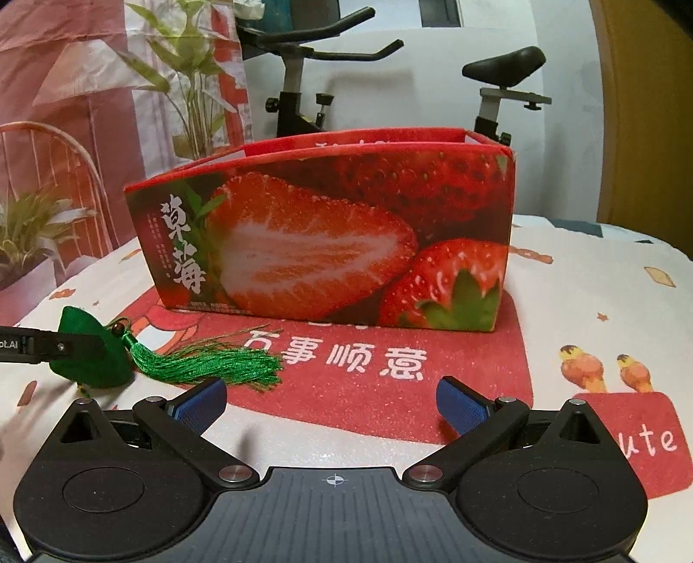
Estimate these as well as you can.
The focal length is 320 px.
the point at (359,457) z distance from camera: 15.0 cm
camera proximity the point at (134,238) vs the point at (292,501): The point at (292,501)
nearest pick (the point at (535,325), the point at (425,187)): The point at (425,187)
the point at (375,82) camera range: 97.6 cm
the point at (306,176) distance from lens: 18.8 cm
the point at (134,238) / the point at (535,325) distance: 67.6 cm
